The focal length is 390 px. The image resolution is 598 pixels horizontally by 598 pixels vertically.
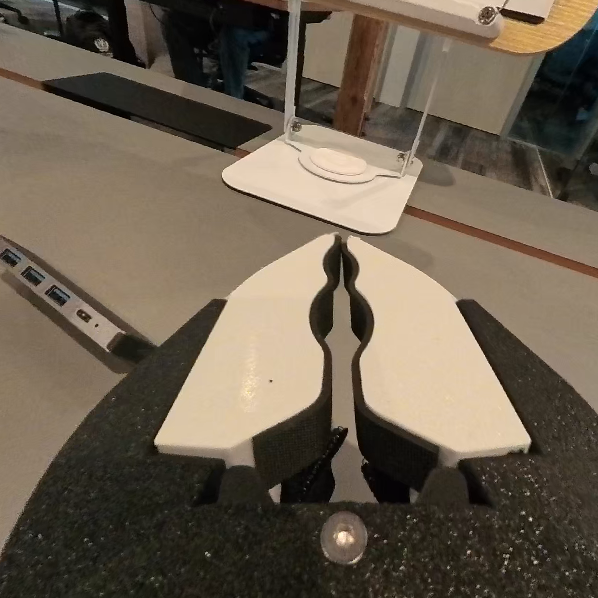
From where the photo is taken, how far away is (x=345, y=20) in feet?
10.511

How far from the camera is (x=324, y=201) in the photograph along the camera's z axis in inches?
13.65

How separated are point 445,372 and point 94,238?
0.855 ft

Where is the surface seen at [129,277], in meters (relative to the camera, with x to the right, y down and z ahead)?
(-0.099, -0.015, 0.249)

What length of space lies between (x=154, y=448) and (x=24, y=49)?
0.713m

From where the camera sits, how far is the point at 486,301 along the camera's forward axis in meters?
0.274

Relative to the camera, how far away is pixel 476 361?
7.6 cm

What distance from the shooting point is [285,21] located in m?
2.067

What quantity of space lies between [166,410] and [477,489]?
0.173ft

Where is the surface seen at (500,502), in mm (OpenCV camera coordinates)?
(29, 29, 55)

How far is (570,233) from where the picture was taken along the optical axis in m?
0.378

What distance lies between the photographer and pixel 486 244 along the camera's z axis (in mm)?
336

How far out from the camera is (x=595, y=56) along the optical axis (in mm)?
2632

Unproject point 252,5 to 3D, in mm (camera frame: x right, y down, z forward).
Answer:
(-170, -1148, 1460)

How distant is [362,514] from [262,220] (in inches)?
11.10

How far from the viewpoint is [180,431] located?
0.070 metres

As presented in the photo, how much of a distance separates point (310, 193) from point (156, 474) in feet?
1.043

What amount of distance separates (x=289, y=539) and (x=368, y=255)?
0.076m
